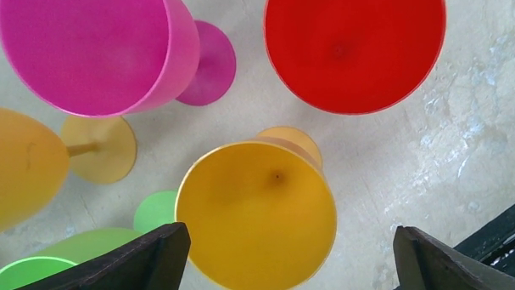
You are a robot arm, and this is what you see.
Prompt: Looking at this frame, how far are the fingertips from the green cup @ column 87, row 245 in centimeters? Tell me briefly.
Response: 14.2 cm, roughly.

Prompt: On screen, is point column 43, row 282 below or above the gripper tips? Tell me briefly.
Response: Point column 43, row 282 appears below the gripper tips in the photo.

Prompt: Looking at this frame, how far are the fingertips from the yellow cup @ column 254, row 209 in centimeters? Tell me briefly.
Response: 12.3 cm, roughly.

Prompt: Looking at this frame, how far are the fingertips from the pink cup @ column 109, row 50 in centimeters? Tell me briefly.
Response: 17.9 cm, roughly.

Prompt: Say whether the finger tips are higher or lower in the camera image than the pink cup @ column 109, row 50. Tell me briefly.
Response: In the camera image, the finger tips appear lower than the pink cup @ column 109, row 50.

